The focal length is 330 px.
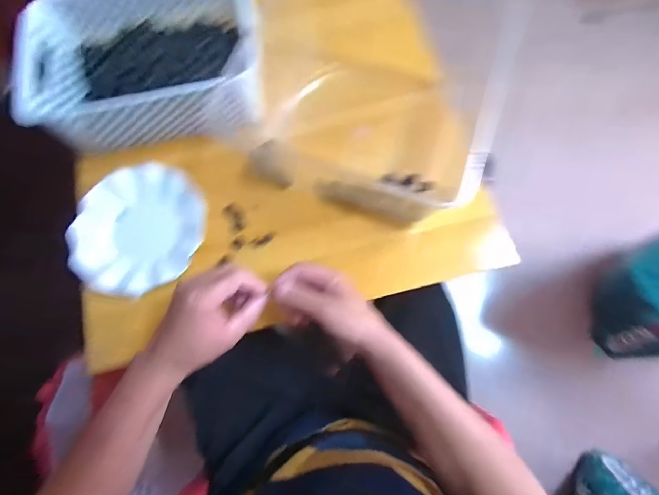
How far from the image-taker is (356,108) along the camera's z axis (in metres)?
0.548

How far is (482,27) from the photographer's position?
58.47 inches

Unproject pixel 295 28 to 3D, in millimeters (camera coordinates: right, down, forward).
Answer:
(-58, -368, 552)

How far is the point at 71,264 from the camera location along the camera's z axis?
1.466 ft

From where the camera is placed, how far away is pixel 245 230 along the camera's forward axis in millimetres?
475

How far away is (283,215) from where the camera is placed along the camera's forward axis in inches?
19.40

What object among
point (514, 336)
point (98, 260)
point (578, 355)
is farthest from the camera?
point (514, 336)

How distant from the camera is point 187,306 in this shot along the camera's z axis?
12.29 inches

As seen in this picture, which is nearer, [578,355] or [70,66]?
[70,66]

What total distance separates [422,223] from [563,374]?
100.8cm

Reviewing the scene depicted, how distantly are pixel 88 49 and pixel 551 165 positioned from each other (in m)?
1.412

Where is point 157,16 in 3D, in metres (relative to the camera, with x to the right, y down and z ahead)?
(-0.270, -0.362, 0.515)

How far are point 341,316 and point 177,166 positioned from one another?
1.129ft

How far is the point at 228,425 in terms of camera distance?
1.530ft

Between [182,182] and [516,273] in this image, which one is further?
[516,273]

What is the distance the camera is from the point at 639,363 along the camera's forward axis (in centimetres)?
93.1

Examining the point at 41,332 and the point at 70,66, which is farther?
the point at 41,332

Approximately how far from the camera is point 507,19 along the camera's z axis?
4.648ft

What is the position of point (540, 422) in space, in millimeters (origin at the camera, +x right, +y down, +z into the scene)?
(715, 590, 1112)

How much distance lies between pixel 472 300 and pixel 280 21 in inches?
45.47

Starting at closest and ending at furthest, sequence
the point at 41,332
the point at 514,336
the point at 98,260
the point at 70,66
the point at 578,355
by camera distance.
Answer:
the point at 98,260
the point at 70,66
the point at 41,332
the point at 578,355
the point at 514,336

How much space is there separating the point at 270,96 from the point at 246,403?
1.688 feet

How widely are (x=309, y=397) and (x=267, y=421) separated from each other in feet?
0.225
